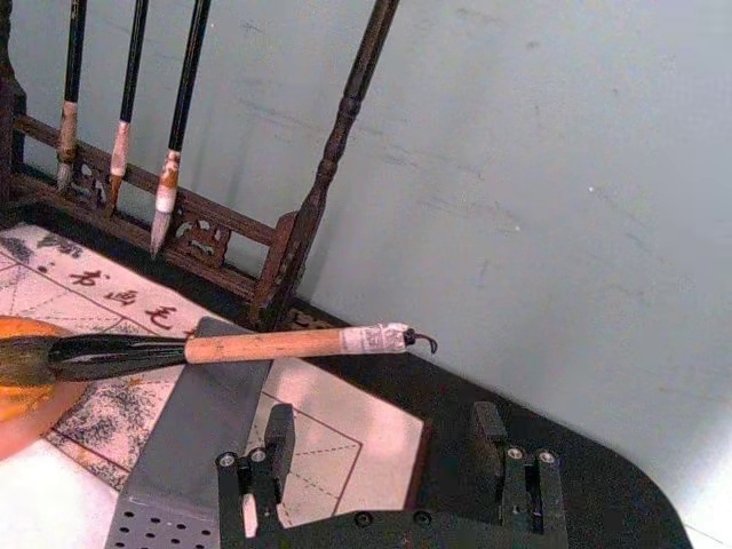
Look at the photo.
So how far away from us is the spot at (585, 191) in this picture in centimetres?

36.1 centimeters

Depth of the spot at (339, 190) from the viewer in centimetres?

41.7 centimeters

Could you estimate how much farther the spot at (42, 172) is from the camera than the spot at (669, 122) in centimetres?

14.9 centimeters

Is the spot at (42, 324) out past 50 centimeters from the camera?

no

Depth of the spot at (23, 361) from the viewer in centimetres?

22.8 centimeters

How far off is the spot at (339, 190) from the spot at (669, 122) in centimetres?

26.6 centimeters

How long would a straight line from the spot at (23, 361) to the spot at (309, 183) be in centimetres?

26.5 centimeters

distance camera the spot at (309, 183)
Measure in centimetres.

42.3 centimeters

